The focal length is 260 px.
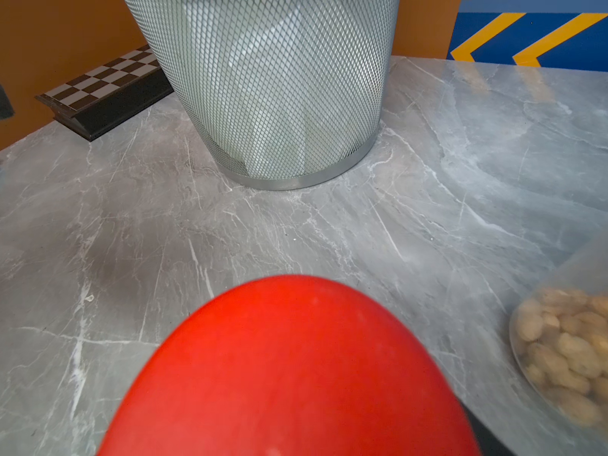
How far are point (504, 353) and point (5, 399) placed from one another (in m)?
0.339

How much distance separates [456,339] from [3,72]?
707mm

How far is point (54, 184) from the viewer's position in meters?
0.339

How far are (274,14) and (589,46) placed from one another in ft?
1.431

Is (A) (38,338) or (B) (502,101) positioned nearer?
(A) (38,338)

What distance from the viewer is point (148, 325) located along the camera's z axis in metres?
0.202

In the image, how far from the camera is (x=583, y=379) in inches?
4.70

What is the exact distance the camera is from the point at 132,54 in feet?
1.663

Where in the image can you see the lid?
(288, 367)

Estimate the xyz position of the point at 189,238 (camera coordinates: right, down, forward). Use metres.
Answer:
(-0.111, 0.009, 0.249)

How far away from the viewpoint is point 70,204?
0.308 m

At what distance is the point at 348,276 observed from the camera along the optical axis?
0.202 metres

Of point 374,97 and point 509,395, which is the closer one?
point 509,395

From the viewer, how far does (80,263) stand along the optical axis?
250mm

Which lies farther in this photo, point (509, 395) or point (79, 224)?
point (79, 224)

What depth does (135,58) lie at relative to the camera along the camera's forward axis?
48.5 cm

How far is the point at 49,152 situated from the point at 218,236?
0.361 m

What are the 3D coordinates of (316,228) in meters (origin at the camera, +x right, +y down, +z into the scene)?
(0.012, 0.000, 0.235)
